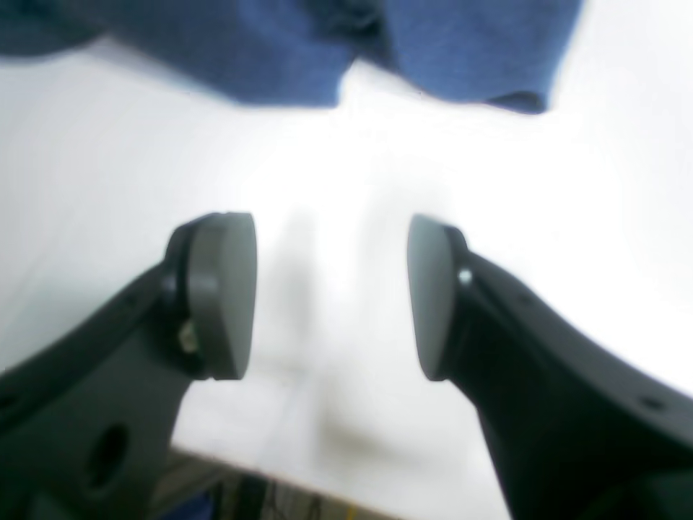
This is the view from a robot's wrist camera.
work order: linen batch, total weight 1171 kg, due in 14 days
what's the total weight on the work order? the total weight is 1171 kg.
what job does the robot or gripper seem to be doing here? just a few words handling or folding cloth
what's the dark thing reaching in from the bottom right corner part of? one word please gripper
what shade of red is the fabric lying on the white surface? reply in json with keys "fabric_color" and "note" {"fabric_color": "blue", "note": "the fabric isn't red, it's a dark blue"}
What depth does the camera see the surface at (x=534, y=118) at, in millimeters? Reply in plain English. 205 mm or so.
